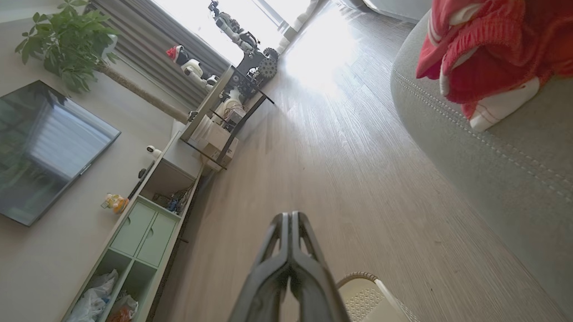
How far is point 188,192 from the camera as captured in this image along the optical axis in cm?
221.4

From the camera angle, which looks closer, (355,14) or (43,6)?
(355,14)

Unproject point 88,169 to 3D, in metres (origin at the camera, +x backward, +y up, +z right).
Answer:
(-2.125, -0.069, -1.530)

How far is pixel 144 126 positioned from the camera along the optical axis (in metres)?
2.891

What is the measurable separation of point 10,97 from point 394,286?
288.1 centimetres

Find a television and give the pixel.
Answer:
[17,148]

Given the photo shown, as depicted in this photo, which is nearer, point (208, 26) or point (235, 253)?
point (235, 253)

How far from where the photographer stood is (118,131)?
259.2cm

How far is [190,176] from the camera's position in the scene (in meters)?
2.265

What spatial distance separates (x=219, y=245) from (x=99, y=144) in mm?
1551

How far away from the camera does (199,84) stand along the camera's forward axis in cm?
342.1

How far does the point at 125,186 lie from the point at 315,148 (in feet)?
5.753

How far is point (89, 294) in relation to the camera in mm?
1339

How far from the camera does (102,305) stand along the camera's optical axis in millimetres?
1345

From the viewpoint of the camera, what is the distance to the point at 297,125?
5.338ft

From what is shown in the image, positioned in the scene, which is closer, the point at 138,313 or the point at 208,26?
the point at 138,313

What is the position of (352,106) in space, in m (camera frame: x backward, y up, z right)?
(-1.215, 0.235, 0.288)

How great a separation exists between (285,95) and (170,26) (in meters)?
2.184
